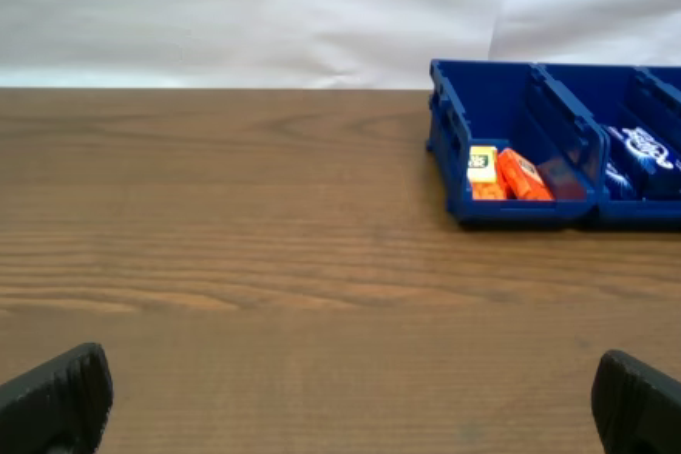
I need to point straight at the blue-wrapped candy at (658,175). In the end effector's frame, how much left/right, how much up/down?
right 22.3 cm, down 8.2 cm

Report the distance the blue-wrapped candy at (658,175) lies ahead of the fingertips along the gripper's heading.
28.9 cm

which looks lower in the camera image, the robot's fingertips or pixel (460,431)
pixel (460,431)

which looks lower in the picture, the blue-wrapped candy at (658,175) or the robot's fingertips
the robot's fingertips

